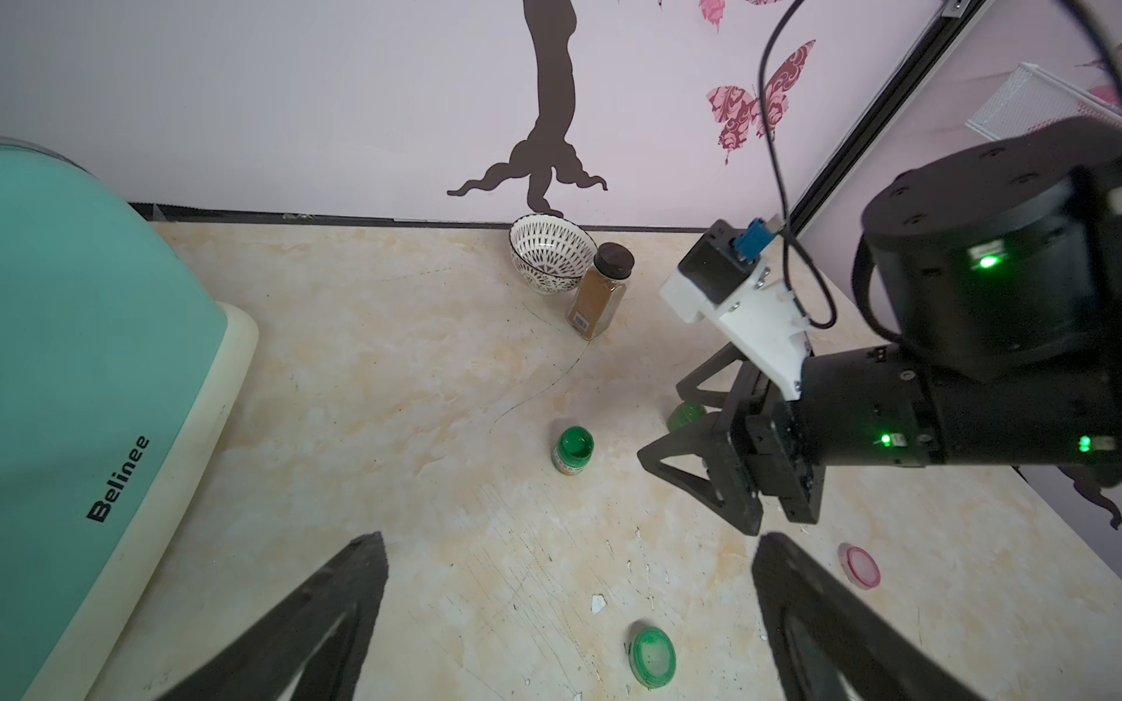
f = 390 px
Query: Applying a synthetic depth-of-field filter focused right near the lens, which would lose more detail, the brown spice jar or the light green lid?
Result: the brown spice jar
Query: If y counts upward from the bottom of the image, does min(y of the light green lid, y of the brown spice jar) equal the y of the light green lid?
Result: yes
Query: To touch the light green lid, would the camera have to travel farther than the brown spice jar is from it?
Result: no
